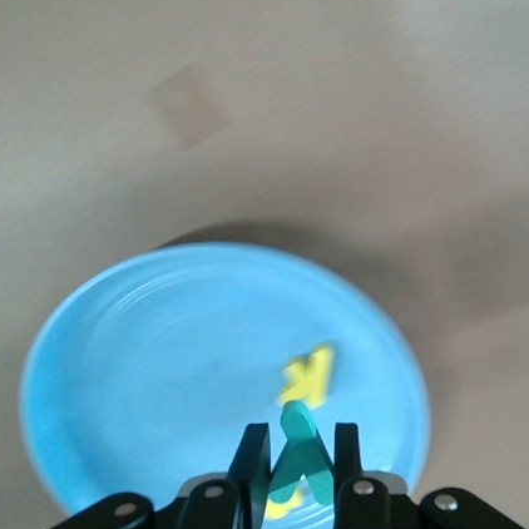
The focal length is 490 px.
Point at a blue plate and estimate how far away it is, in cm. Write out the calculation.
Pixel: (151, 369)
Opposite edges: (21, 389), (411, 355)
Apparent size = √((411 − 21)² + (389 − 355)²) = 391 px
Actual size ≈ 18.6 cm
Depth = focal length × actual size / apparent size = 490 × 18.6 / 391 = 23.3 cm
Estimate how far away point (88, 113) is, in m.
0.21
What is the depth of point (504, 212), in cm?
22.8
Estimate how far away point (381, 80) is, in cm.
21.0
